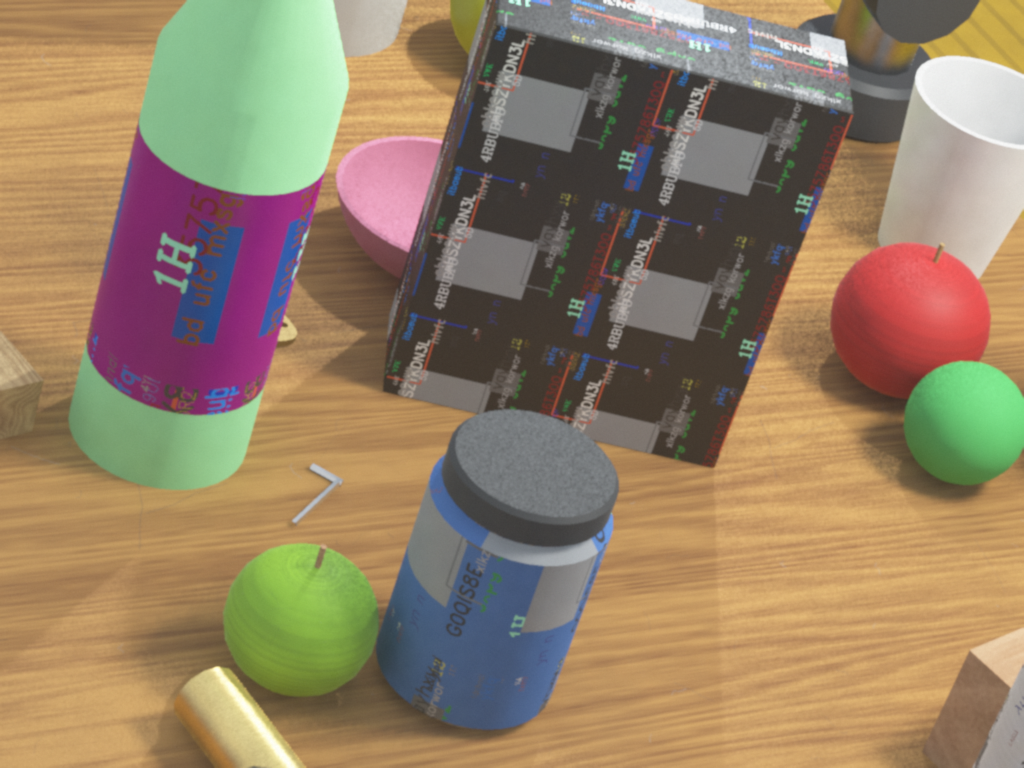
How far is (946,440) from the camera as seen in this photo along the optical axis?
1435mm

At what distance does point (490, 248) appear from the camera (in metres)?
1.36

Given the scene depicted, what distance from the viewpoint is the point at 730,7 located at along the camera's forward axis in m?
1.78

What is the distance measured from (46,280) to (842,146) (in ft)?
1.59

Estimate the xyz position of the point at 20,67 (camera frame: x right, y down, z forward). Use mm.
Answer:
(-237, -153, 1536)

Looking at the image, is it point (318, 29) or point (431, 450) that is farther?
point (431, 450)

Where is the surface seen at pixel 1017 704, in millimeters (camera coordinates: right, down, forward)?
(187, 118, 1175)

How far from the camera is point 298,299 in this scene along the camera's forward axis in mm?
1445

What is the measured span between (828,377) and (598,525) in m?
0.34

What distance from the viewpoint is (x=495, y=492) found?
118.4cm

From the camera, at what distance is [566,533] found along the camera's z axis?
1186mm

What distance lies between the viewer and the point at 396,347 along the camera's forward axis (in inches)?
54.75

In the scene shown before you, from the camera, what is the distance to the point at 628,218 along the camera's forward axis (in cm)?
134.9

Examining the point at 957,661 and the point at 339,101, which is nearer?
the point at 339,101

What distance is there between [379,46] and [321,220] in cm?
16.8

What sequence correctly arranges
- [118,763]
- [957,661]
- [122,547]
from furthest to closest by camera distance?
[957,661]
[122,547]
[118,763]

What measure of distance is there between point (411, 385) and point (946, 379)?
9.63 inches
